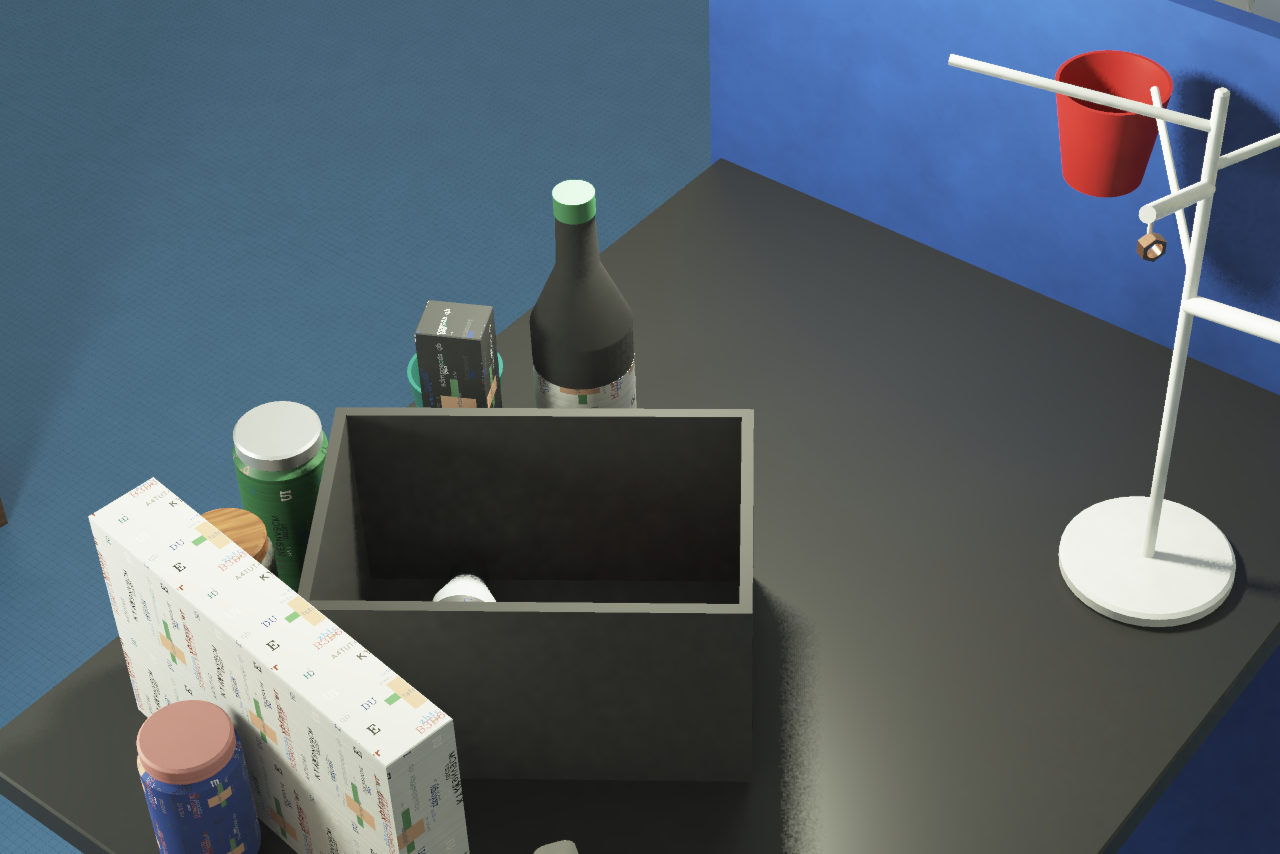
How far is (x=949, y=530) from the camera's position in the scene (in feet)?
5.969

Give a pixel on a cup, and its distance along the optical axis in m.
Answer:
(1108, 138), 1.717 m

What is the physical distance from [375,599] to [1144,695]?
0.573 meters

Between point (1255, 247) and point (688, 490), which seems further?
point (1255, 247)

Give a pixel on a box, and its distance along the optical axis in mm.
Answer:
(279,686), 1470 mm

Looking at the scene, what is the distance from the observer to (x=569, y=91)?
147.28 inches

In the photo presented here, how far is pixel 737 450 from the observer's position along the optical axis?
169.1 cm

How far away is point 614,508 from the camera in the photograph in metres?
1.734

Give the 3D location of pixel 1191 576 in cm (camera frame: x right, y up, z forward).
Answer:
(41.2, -11.2, 175.6)

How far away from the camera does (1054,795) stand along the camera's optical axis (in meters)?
1.623

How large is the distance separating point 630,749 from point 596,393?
0.890 ft

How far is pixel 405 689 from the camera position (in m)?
1.452

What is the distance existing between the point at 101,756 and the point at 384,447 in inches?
11.71

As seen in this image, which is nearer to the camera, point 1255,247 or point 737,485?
point 737,485

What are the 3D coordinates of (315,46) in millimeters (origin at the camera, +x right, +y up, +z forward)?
(-533, 625, 3861)

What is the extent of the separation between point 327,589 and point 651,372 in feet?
1.472

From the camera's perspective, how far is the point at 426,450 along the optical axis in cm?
170.3

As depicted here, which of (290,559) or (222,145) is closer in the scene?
(290,559)

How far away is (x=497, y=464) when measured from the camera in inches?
67.30
